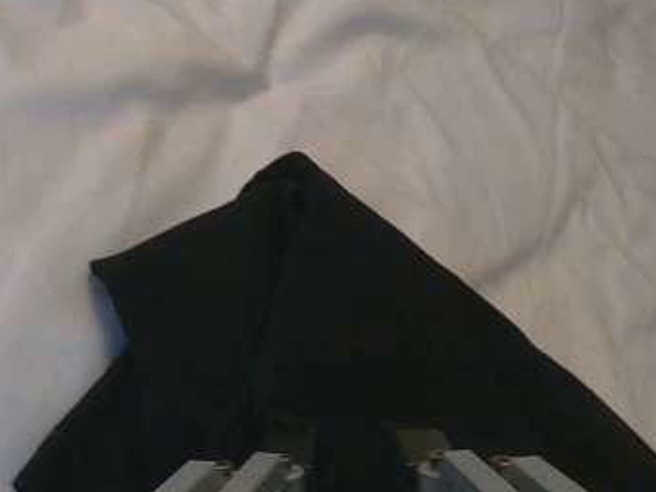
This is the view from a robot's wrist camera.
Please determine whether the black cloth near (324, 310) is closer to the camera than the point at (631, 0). Yes
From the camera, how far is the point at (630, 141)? Approximately 24.6 inches
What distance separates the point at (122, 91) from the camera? Approximately 11.9 inches
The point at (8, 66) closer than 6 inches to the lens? No
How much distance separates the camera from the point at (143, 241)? Approximately 10.7 inches
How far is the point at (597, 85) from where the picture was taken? Approximately 25.4 inches
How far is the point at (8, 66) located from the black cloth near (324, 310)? Approximately 5.8 inches
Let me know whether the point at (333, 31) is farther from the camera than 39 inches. No
